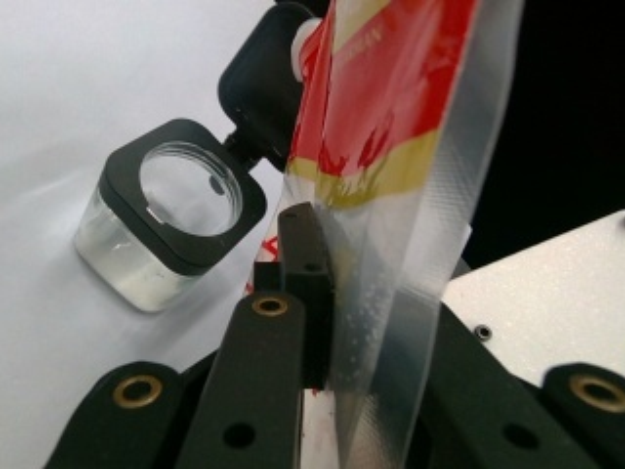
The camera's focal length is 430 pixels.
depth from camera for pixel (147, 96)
That's 12.8 inches.

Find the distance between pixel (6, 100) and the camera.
Around 10.0 inches.

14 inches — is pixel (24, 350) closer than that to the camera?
yes

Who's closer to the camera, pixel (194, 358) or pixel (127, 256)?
Pixel (127, 256) is nearer.

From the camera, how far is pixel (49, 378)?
It's 8.2 inches away.

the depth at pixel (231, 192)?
Around 9.3 inches.

